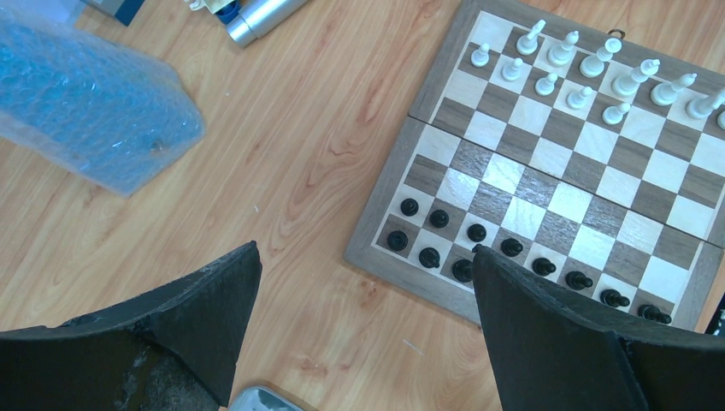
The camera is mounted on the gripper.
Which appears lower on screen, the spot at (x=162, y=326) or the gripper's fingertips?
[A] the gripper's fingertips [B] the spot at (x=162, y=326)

B

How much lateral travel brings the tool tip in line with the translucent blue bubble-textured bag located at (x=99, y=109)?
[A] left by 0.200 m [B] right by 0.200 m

A

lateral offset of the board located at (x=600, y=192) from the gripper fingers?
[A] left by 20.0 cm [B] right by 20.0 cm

B

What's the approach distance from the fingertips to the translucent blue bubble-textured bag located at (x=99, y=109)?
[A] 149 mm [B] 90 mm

A

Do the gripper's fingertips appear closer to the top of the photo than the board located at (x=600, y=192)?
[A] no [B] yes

A

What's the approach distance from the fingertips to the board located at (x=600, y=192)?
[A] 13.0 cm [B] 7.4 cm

A

